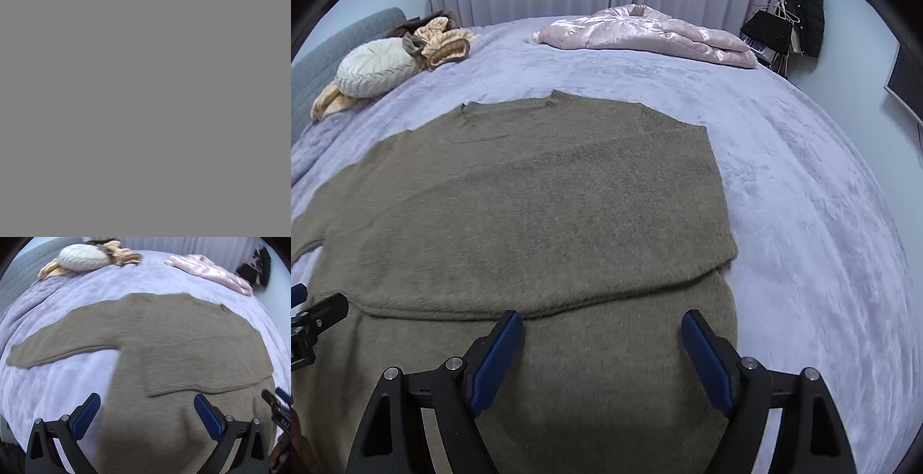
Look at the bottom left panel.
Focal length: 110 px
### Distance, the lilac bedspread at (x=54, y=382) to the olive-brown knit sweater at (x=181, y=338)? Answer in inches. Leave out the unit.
9.2

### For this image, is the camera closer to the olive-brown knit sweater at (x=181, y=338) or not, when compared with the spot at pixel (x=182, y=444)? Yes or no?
No.

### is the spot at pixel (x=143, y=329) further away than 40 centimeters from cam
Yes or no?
No.

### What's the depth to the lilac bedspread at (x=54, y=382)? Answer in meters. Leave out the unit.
0.135

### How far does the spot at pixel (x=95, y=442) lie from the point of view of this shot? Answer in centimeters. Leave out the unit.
10.1

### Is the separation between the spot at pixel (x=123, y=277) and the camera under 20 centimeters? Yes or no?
No.

